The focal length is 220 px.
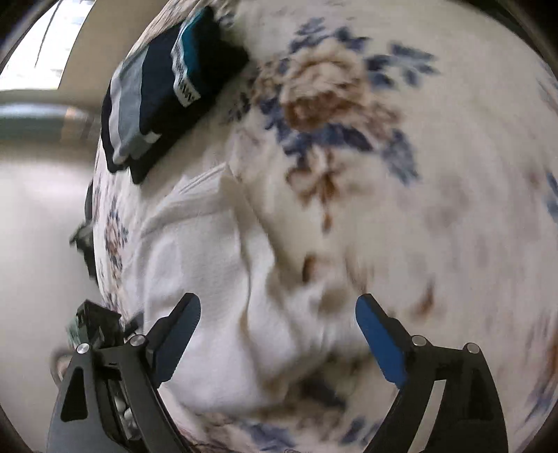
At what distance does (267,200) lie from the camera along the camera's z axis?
242 mm

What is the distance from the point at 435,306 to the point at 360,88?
0.749 ft

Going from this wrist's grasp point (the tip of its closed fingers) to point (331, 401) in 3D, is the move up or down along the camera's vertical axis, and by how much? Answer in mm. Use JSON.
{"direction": "down", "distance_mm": 157}

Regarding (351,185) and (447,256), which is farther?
(351,185)

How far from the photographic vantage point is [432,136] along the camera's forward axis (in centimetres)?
14.4

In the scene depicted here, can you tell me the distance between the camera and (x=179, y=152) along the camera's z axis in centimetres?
33.1

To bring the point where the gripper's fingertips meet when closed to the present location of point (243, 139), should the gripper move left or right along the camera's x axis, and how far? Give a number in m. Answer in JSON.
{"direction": "left", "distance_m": 0.045}

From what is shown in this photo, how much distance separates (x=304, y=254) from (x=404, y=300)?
0.359 ft

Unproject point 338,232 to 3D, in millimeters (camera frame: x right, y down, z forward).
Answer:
(58, -4, 199)

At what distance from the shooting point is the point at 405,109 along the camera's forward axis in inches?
6.09

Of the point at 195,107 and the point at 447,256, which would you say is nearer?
the point at 447,256

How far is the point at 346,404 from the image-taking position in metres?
0.18

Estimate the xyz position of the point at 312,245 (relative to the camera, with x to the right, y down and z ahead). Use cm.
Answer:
(3.5, 1.0, 21.3)

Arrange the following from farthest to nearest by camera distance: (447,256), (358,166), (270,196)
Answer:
1. (270,196)
2. (358,166)
3. (447,256)

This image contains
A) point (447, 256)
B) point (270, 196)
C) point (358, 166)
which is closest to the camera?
point (447, 256)

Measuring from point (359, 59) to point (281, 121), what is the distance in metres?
0.12

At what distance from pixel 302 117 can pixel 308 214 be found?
11.2 centimetres

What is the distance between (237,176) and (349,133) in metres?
0.15

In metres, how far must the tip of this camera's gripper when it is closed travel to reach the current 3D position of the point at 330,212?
0.11

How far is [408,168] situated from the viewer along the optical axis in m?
0.16

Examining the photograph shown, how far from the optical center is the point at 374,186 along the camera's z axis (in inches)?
7.06

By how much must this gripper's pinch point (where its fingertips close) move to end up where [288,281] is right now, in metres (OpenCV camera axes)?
(0.011, 0.011, 0.090)

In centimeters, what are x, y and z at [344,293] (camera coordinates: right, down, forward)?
(6.5, 5.5, 19.5)

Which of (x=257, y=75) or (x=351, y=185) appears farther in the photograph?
(x=257, y=75)

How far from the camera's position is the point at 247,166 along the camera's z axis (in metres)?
0.26

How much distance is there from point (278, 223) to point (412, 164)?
14.9 centimetres

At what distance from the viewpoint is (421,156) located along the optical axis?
0.15m
